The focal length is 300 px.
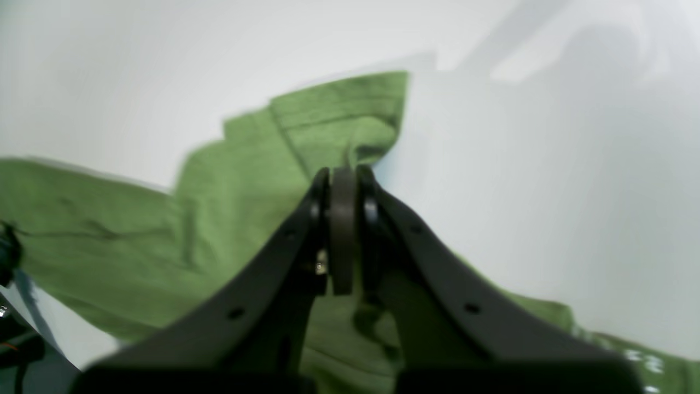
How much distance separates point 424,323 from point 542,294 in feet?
0.27

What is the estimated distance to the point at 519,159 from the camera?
11.2cm

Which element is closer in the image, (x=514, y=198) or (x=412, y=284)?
(x=412, y=284)

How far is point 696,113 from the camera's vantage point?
87 mm

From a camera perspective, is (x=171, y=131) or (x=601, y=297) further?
(x=171, y=131)

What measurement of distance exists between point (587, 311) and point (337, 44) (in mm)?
152

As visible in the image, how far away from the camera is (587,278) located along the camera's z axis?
11.4 centimetres

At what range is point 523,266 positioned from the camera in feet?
0.40

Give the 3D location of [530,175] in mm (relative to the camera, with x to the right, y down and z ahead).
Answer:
(67, -8, 112)

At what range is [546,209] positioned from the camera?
11.3 centimetres

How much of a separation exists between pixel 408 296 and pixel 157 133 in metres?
0.21

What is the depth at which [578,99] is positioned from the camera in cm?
9.9

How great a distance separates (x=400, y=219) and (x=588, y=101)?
0.247ft

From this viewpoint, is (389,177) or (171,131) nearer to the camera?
(389,177)

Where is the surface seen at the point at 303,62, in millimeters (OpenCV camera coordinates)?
(-23, -65, 145)

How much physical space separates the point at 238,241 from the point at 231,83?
0.302 ft

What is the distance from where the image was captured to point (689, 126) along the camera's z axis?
3.47 inches

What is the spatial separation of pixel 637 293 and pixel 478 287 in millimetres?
91

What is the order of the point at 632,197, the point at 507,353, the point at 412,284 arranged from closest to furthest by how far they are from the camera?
the point at 507,353
the point at 412,284
the point at 632,197

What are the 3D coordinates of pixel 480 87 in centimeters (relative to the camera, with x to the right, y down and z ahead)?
(4.8, -4.1, 11.1)

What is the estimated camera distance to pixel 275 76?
15.5cm

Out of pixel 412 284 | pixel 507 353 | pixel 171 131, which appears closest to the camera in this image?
pixel 507 353

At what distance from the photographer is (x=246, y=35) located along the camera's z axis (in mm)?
157
